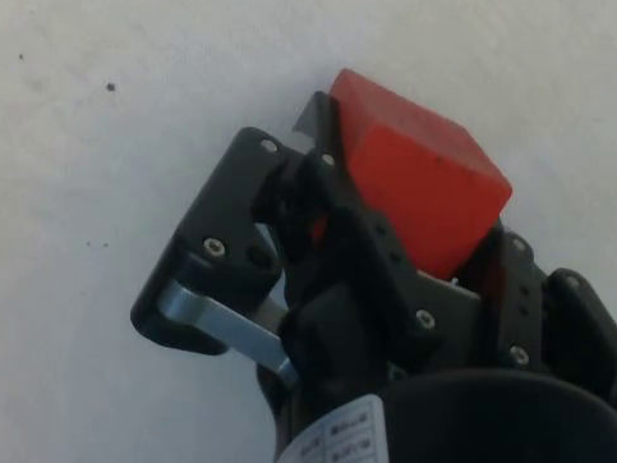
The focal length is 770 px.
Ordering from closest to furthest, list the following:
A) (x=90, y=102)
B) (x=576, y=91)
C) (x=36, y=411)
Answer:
1. (x=90, y=102)
2. (x=576, y=91)
3. (x=36, y=411)

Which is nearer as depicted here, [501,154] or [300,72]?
[300,72]

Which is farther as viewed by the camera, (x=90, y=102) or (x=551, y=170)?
(x=551, y=170)

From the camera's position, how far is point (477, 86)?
11.63 inches

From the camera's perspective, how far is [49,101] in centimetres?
27.4

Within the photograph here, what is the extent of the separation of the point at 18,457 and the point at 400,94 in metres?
0.230

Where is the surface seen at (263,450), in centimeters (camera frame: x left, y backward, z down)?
(2.1, -36.4, 10.4)

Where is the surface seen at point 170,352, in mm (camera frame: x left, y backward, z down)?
(59, -330, 52)

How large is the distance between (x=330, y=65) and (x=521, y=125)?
0.264 ft

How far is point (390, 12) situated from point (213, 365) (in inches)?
6.42

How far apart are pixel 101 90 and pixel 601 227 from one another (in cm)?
21.0

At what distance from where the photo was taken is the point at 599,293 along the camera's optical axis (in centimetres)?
35.0

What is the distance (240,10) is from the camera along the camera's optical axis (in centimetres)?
26.9

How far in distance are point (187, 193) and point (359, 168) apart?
111 millimetres

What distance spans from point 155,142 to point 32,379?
12.0 centimetres

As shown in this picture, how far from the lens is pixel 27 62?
26.6 centimetres

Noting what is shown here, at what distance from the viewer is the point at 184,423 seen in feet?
1.148

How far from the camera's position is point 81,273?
1.005 ft

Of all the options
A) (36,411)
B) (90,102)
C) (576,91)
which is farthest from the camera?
(36,411)

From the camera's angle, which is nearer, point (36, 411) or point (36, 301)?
point (36, 301)

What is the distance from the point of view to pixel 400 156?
8.04 inches

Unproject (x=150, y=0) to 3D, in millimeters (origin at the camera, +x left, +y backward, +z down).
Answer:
(53, -263, -76)

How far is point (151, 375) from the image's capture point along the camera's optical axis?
0.334 m
